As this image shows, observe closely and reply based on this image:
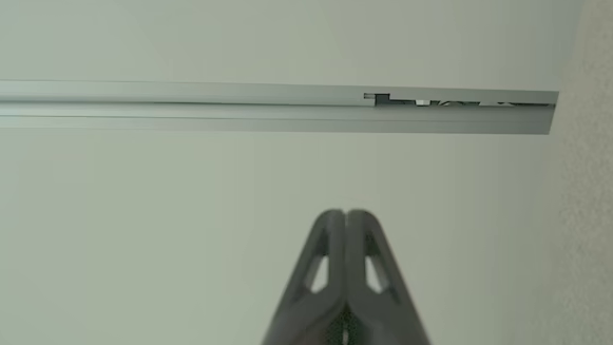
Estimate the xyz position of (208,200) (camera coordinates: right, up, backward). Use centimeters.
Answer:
(-15.1, -4.3, -80.9)

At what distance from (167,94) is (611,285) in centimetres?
61.1

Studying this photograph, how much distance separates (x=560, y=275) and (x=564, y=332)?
0.038m

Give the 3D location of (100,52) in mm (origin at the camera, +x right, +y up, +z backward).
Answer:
(-270, 158, -711)

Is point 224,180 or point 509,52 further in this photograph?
point 224,180

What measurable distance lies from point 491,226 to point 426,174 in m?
0.141

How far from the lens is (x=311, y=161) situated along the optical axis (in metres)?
0.753

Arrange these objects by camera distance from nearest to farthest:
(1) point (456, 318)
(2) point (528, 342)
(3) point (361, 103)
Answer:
(2) point (528, 342), (3) point (361, 103), (1) point (456, 318)

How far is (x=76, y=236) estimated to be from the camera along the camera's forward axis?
874 mm

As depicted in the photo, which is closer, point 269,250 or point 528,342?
point 528,342

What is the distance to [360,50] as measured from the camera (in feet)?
2.171

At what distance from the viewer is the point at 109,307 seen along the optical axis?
0.947m

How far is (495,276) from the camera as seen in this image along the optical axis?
0.828 metres

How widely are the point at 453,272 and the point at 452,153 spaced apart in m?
0.224

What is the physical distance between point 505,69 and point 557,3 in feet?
0.315

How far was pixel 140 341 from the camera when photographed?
0.984 m

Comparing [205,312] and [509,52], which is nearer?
[509,52]

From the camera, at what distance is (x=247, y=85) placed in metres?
0.708

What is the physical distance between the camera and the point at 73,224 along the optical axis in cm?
86.1

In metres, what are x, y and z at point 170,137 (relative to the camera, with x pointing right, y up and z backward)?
(-0.194, 0.050, -0.763)

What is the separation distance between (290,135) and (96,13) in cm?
28.9

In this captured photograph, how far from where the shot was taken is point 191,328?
0.956 meters

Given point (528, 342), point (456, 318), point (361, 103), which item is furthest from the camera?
point (456, 318)
